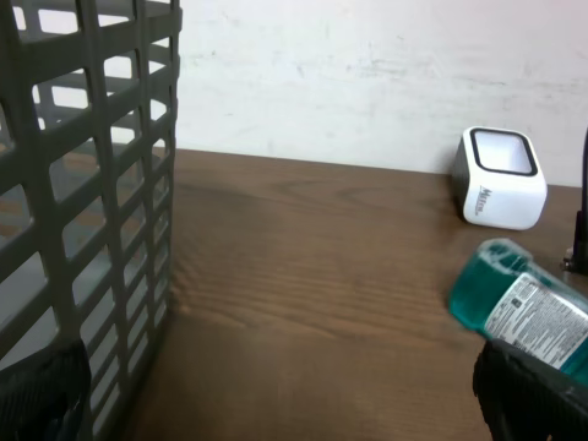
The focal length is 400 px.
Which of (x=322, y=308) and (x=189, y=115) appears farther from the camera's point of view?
(x=189, y=115)

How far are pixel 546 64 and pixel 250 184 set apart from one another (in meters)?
0.41

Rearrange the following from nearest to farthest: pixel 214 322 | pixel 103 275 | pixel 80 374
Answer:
pixel 80 374 → pixel 103 275 → pixel 214 322

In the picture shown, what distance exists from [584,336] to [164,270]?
28.4 centimetres

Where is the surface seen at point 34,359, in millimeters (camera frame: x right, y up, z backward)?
(-50, -27, -74)

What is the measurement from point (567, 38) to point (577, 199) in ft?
0.72

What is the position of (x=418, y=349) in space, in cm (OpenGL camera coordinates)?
(9.8, -10.2, -31.7)

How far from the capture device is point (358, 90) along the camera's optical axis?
54.9 centimetres

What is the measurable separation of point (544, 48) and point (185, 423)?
58.5 centimetres

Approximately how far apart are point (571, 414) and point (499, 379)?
2.1 cm

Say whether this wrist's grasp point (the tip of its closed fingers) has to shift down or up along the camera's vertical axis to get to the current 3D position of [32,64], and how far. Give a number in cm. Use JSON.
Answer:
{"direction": "up", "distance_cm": 7.4}

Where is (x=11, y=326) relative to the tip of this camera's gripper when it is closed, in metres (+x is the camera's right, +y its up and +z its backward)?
(-0.076, 0.004, -0.014)

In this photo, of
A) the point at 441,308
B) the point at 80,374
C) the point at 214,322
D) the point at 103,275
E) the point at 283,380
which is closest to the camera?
the point at 80,374

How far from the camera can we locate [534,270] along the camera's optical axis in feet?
1.01

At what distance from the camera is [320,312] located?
1.108 feet

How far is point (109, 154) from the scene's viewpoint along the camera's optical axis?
5.80 inches

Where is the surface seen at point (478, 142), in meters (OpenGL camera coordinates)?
(0.237, 0.100, -0.520)

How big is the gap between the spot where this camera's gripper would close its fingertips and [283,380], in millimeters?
200

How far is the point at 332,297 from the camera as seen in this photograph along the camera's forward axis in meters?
0.36

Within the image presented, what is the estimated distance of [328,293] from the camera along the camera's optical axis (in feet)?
1.18

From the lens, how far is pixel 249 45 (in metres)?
0.52

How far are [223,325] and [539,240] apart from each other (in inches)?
15.03

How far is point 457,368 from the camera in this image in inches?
12.05

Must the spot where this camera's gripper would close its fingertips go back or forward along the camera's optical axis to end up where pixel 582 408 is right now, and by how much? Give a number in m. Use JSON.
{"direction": "back", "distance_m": 0.031}

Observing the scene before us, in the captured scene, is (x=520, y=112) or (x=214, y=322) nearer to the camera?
(x=214, y=322)

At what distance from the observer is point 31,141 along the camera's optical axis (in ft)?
0.34

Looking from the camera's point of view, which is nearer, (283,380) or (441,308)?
(283,380)
